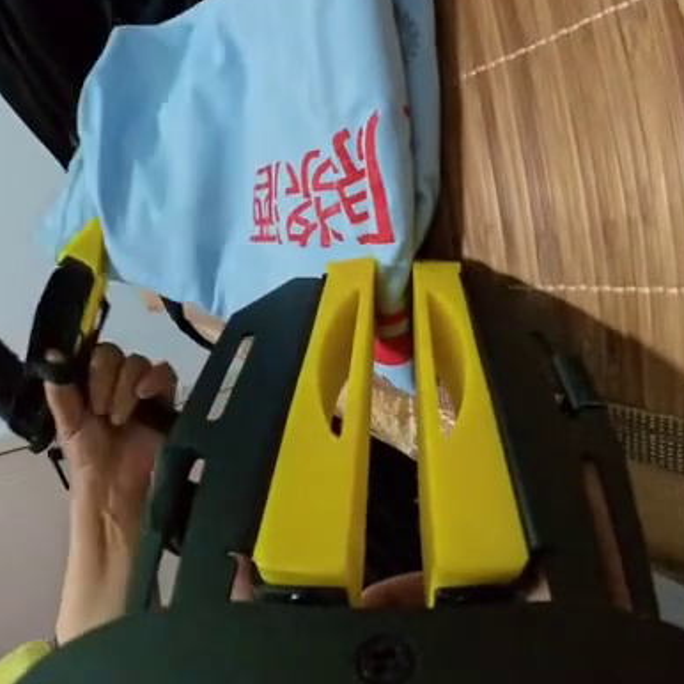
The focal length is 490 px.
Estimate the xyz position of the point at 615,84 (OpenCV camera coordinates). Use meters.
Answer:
(0.082, -0.077, 0.120)

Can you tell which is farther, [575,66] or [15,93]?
[15,93]

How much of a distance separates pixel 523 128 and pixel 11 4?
2.547ft

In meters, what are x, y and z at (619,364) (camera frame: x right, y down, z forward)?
(0.092, 0.009, 0.148)

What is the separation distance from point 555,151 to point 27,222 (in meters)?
2.525

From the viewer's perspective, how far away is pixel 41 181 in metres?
2.053

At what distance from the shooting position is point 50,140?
0.841 m

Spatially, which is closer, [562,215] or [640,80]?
[640,80]

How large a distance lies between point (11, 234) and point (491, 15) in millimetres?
2525

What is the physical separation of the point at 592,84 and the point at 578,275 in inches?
2.55

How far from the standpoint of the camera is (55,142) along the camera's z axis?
84.3 cm

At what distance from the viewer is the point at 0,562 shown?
2.172m

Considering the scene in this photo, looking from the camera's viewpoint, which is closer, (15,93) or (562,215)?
(562,215)

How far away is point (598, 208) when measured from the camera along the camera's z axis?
0.460 ft

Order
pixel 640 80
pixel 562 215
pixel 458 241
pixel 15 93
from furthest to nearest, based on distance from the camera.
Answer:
pixel 15 93 → pixel 458 241 → pixel 562 215 → pixel 640 80

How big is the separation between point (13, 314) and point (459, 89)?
8.248ft

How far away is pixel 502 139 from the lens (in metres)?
0.169

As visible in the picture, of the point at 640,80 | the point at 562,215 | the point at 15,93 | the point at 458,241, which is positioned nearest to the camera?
the point at 640,80

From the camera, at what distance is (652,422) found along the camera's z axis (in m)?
0.139

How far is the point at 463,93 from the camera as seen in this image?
0.590ft

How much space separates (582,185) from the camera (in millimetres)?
143

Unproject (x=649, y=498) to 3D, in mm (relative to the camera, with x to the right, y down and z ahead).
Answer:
(107, 59, 149)

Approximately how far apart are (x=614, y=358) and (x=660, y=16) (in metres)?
0.109
